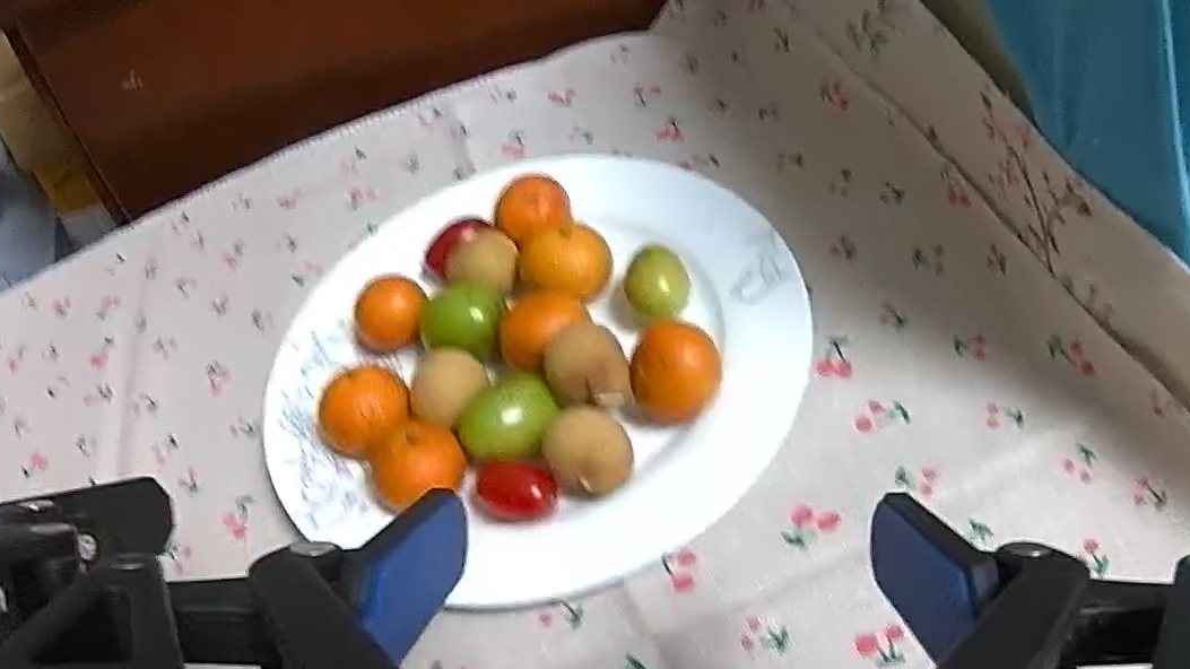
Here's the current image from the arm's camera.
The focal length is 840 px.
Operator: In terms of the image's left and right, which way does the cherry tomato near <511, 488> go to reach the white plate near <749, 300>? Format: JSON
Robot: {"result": "right"}
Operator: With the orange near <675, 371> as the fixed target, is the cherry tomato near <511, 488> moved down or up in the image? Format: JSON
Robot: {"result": "up"}
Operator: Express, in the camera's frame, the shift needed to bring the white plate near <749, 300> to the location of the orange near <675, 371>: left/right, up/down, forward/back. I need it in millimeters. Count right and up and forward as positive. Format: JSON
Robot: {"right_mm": -27, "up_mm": -22, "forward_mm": -38}
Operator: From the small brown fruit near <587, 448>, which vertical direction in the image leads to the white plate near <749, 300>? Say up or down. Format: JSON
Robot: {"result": "up"}
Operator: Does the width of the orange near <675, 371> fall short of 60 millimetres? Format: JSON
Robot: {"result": true}
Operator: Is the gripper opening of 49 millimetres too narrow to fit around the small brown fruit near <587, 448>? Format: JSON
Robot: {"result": false}
